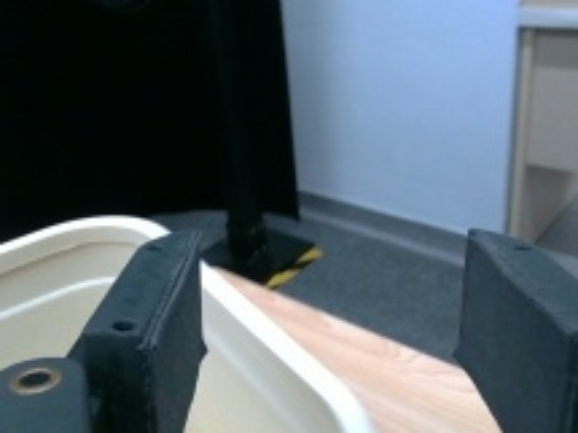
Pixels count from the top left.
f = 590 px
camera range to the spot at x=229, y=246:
1.8 m
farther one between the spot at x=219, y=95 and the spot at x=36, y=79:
the spot at x=219, y=95
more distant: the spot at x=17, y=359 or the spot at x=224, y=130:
the spot at x=224, y=130
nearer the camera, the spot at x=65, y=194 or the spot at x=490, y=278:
the spot at x=490, y=278
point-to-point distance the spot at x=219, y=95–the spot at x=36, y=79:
0.5 m
